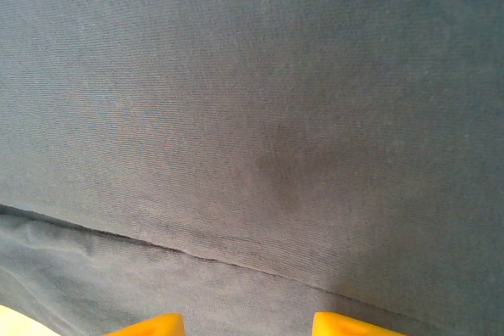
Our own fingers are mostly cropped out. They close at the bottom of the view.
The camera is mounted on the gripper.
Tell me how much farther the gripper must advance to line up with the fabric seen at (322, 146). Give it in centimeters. approximately 1.3 centimeters
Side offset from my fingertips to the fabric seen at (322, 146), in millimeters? right by 18 millimeters
